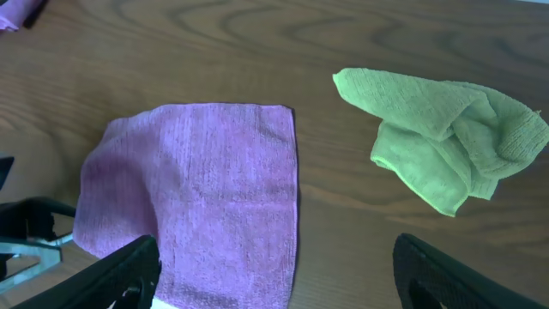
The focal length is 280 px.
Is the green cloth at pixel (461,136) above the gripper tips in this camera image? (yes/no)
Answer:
Yes.
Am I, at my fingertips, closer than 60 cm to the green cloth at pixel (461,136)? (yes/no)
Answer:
Yes.
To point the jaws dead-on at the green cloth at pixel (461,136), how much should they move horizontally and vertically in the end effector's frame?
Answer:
Right 22.6 cm; down 4.9 cm.
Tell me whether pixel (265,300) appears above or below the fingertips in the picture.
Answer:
Below.
